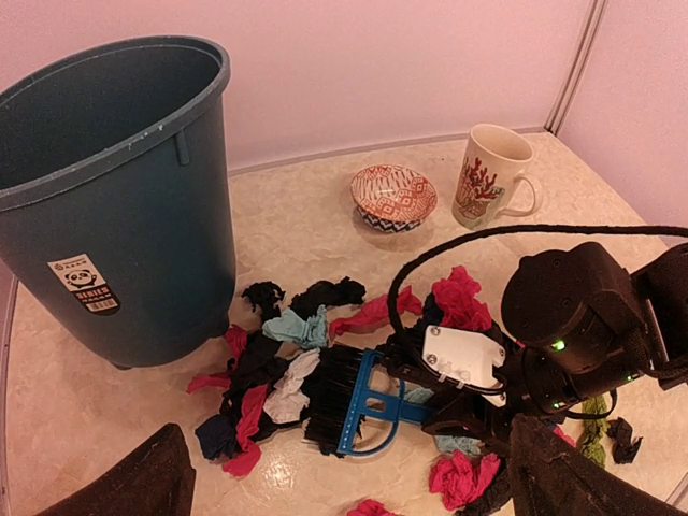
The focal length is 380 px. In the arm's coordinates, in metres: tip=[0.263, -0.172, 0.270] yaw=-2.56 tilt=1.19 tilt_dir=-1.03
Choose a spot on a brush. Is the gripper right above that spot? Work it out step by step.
Brush: pixel (345, 400)
Going straight down, the gripper lands at: (321, 511)
Gap right in the image ≈ 0.020 m
Gap up in the image ≈ 0.104 m
Image right, in the arm's axes = (cos(yaw), sin(yaw)) = (cos(-2.56), sin(-2.56)) = (-0.836, -0.549)
Image up, in the arm's axes = (-sin(yaw), cos(yaw)) = (0.549, -0.836)
Move = gap right × image right + gap up × image up = 0.020 × (-0.836, -0.549) + 0.104 × (0.549, -0.836) = (0.040, -0.098) m
Goal = tip + move = (0.263, -0.172) + (0.040, -0.098) = (0.303, -0.270) m
Distance to move = √(0.040² + (-0.098)²) = 0.106 m
Lined up (within 0.02 m)? 0.106 ≥ 0.02, so no
